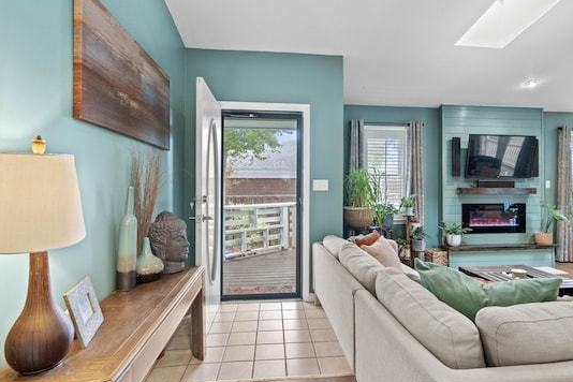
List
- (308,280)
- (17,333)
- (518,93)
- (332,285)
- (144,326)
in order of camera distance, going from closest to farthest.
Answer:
(17,333) < (144,326) < (332,285) < (308,280) < (518,93)

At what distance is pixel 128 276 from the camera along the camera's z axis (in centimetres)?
168

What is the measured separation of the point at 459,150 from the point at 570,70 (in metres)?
1.65

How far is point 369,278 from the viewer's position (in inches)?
65.7

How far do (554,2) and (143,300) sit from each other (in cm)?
357

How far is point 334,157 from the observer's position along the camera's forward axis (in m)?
3.30

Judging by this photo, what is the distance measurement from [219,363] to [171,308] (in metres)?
0.94

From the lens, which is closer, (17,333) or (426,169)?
(17,333)

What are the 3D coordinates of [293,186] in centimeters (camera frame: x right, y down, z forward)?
(13, -8, 519)

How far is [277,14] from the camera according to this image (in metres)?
2.58

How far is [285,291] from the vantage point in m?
3.55

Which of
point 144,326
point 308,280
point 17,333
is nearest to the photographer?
point 17,333

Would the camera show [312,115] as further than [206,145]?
Yes

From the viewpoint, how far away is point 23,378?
93 centimetres

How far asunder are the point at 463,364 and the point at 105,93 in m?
1.79

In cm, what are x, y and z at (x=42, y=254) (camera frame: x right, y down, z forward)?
(-69, 18, 95)

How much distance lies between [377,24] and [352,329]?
2.46 m

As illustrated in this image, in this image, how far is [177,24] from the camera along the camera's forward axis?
2788 millimetres

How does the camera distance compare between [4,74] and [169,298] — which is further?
[169,298]

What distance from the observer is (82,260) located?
1402 mm

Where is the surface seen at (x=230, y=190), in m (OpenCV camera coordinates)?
(-0.87, -0.01, 5.00)

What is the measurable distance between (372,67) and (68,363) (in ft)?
11.9

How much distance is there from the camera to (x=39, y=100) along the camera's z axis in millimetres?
1150
